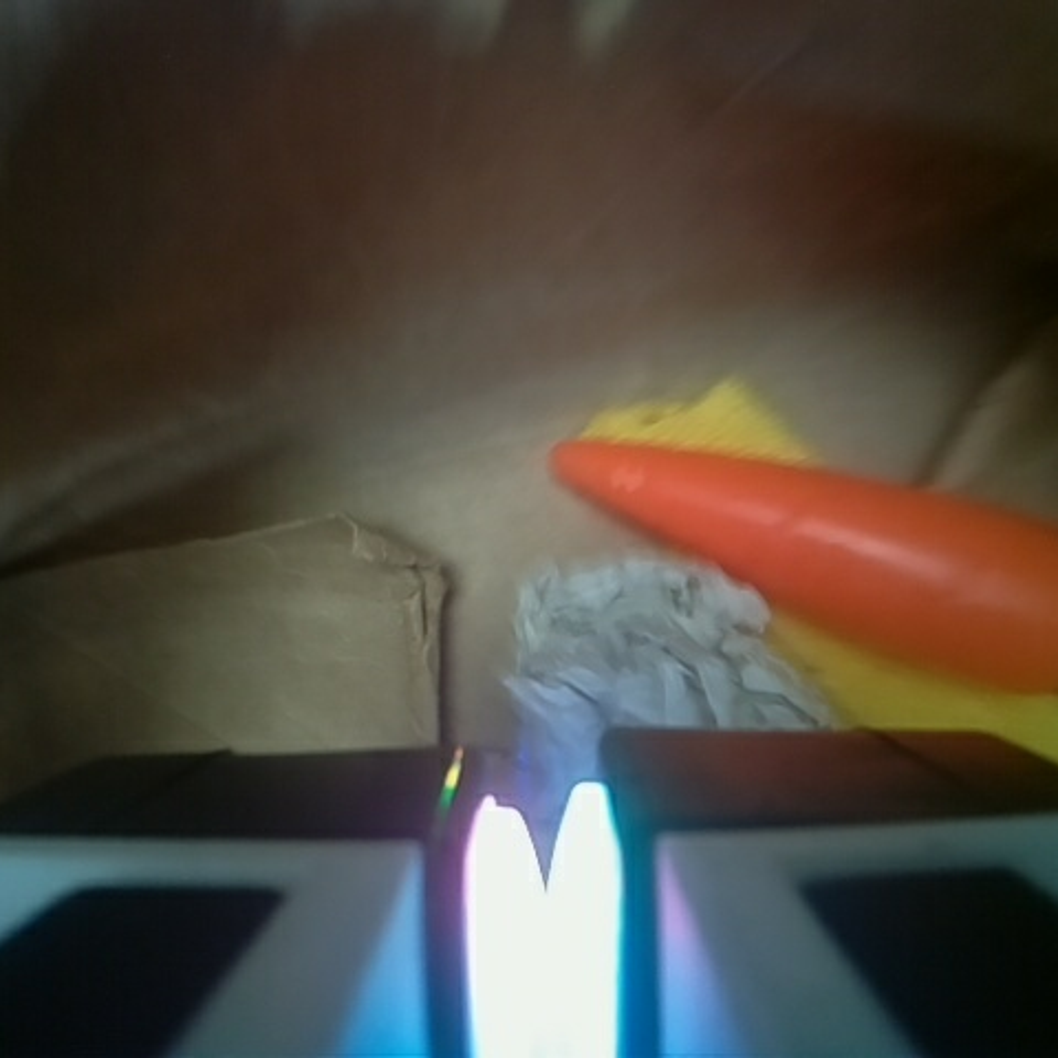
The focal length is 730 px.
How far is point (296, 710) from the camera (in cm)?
14.5
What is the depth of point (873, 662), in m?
0.130
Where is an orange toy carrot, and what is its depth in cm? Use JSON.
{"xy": [995, 596], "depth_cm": 10.9}
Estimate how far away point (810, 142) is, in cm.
11.1
